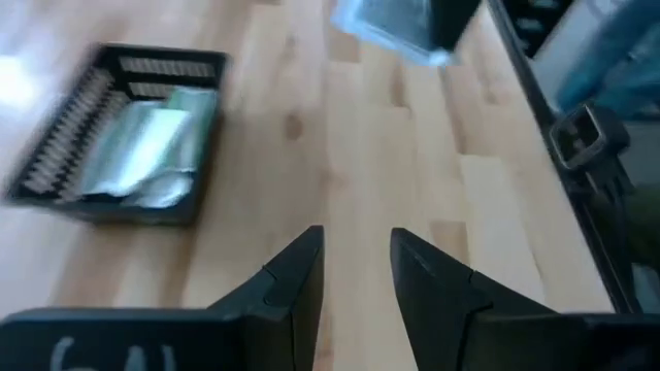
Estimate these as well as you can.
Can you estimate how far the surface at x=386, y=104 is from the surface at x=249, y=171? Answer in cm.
15.2 cm
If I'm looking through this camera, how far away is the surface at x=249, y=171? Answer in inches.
11.0 in
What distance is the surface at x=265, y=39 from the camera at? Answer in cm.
37.9 cm
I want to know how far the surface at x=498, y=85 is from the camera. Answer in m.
0.364 m
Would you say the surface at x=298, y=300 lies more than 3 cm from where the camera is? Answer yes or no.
yes
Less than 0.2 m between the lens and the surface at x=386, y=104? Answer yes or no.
no
